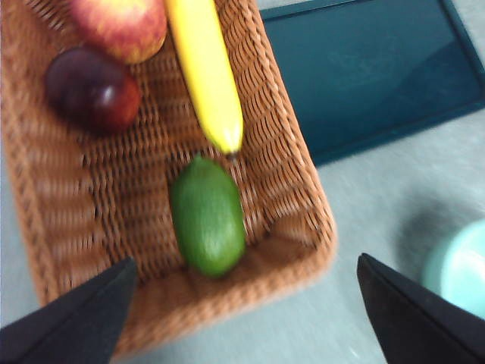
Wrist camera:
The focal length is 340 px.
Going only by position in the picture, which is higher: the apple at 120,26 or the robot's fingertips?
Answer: the apple at 120,26
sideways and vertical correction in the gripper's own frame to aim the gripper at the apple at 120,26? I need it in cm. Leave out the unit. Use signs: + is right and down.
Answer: -9.0, -8.8
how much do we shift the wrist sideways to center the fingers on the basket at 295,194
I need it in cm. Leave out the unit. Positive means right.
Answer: 3.5
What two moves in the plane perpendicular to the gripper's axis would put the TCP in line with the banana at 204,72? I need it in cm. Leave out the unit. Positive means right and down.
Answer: -3.4, -5.7
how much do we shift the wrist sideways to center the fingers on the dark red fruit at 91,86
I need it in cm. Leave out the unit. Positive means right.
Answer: -10.4
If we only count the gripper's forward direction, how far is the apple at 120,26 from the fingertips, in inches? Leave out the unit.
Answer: 6.2
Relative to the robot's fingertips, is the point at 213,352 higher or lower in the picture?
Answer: lower
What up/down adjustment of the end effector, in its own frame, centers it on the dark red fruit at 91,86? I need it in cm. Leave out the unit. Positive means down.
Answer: -5.0
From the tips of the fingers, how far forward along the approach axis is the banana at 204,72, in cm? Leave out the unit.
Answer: 17.4
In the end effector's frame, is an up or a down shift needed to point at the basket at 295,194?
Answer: down
